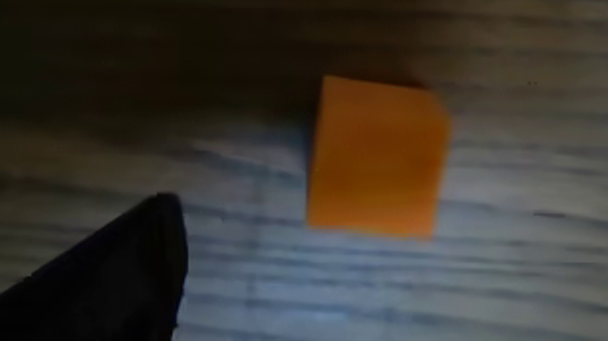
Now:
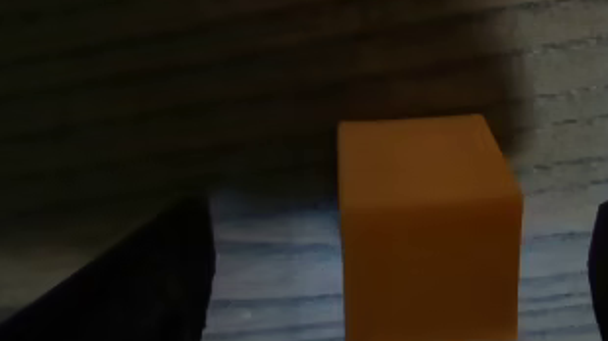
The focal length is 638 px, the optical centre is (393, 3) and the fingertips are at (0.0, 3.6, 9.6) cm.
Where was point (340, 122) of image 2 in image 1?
[322, 76]
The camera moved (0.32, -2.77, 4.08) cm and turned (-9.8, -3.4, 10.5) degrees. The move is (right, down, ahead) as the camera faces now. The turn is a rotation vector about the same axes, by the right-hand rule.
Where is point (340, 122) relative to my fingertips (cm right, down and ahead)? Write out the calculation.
Match in image 1: (322, 76)
Lens distortion: small
Without the rotation = (322, 76) rotated by (9.8, 3.4, -10.5) degrees = (365, -25)
Parallax in y = -25 - 122 = -147 px
Pixels from centre = -25 - 3 = -28 px
Depth = (focal length * move down - pixels from centre * move ahead) / parallax = (638 * (-2.77) - (-28) * 4.08) / (-147) = (-1767.26 - (-114.24)) / (-147) = -1653.02 / (-147) = 11.2 cm
Right of the camera = (x - centre x) * depth / focal length = (340 - 393) * 11.2 / 638 = -0.9 cm
Down from the camera = (y - centre y) * depth / focal length = (122 - 3) * 11.2 / 638 = 2.1 cm
Offset = (right, down, depth) - fingertips = (-0.9, 2.1, 11.2) - (0.0, 3.6, 9.6) = (-0.9, -1.5, 1.6) cm
Would the fingertips close on that exact spot? no
